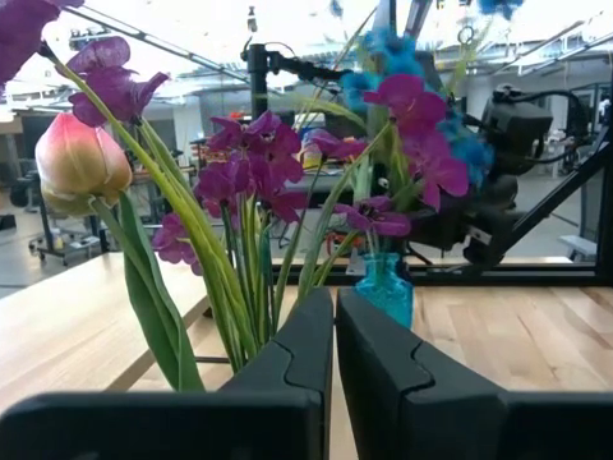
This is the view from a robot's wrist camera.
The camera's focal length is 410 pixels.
how far away is the spot at pixel x=602, y=175 from the camera in this shot 662mm
Work out how far the spot at pixel x=332, y=418 is from the camera's viewpoint. 405mm
What's the camera's distance to the spot at pixel x=507, y=375? 461mm
Now find how far the spot at pixel x=359, y=360 is from the spot at pixel x=602, y=175. 750mm
how about the spot at pixel x=451, y=377, is it farther than 40mm from the camera
(yes/no) Yes
Identify the one closer to the camera: the spot at pixel x=471, y=317 or the spot at pixel x=359, y=360. The spot at pixel x=359, y=360
How far back from the lens is the spot at pixel x=544, y=289? 690mm
